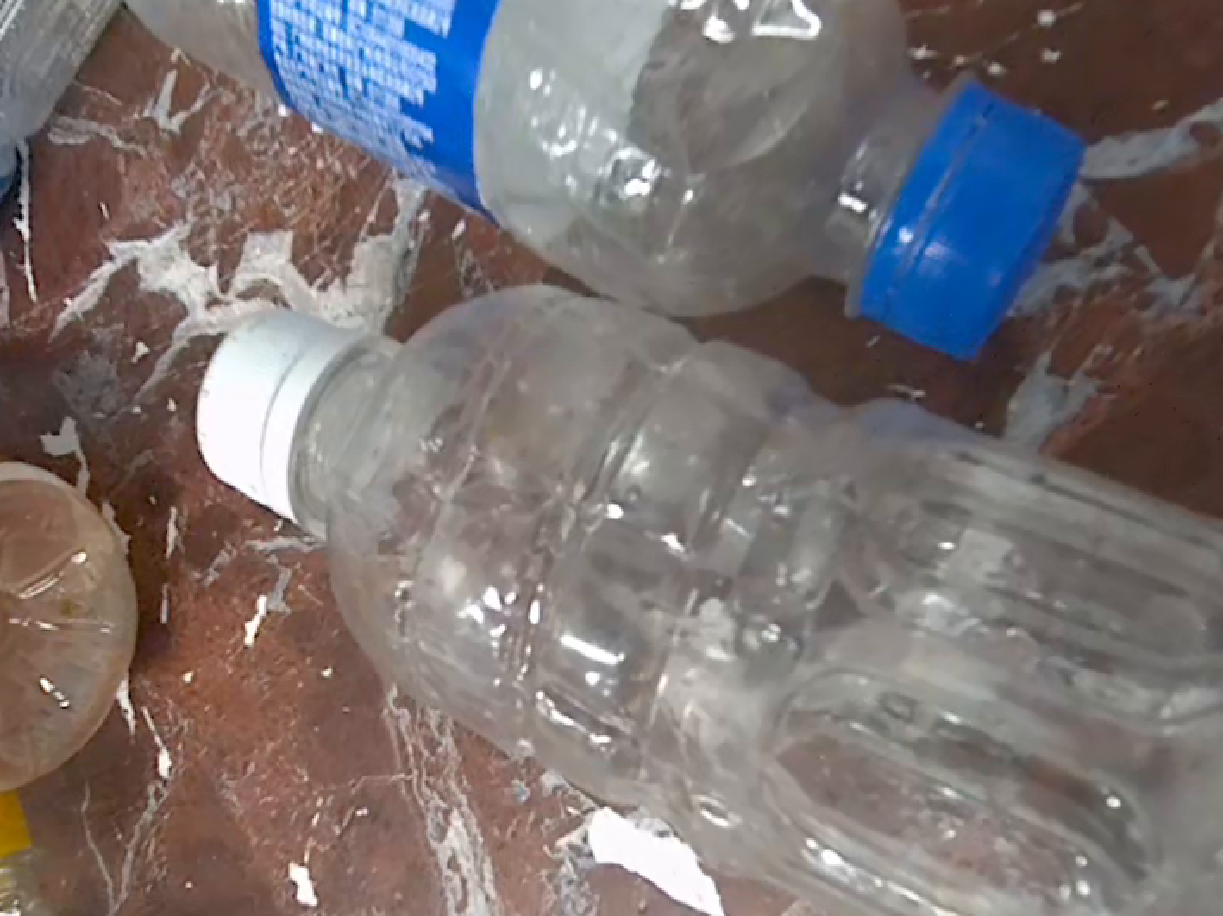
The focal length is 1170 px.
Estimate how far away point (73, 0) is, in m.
0.222
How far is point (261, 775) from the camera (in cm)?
23.9
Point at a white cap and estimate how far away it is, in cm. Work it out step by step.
Position in the image: (278, 356)
Edge pixels: (232, 485), (303, 315)
Apparent size = √((303 - 232)² + (485 - 315)²) = 184 px
Real size ≈ 2.8 cm
Distance = focal length · real size / apparent size = 1170 · 2.8 / 184 = 17.8 cm
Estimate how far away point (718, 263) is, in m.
0.158
